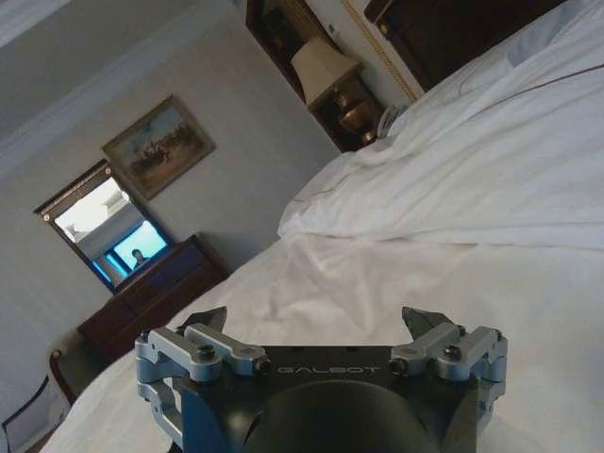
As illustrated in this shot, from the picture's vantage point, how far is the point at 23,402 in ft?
10.541

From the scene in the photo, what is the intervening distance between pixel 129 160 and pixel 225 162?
2.762ft

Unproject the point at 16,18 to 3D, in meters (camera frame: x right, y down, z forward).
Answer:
(-1.697, -1.279, 2.223)

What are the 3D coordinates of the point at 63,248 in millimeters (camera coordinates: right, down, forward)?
(-2059, 165, 3234)

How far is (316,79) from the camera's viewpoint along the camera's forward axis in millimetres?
2197

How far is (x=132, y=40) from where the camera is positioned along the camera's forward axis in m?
3.119

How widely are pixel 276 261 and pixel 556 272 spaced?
76.0cm

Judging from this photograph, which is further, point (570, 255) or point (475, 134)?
point (475, 134)

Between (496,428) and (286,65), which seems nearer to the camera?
(496,428)

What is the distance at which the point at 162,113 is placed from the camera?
334.6 cm

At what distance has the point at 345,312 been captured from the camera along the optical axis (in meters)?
0.494

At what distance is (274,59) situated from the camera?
3.436 m

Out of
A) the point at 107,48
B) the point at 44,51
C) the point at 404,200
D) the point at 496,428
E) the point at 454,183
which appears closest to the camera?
the point at 496,428

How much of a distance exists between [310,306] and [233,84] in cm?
328.1

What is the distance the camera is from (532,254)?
31.2 centimetres

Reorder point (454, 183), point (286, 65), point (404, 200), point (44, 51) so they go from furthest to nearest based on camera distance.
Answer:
point (286, 65)
point (44, 51)
point (404, 200)
point (454, 183)

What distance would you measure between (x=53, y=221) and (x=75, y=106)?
1.024 meters

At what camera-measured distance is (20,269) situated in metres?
3.178

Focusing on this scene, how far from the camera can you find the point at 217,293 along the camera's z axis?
4.357ft

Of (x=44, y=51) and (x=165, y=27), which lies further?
(x=165, y=27)

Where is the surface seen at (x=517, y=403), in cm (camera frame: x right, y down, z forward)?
(13.1, 10.3, 21.8)

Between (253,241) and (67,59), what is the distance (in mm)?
2064

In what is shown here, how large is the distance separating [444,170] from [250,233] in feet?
10.267
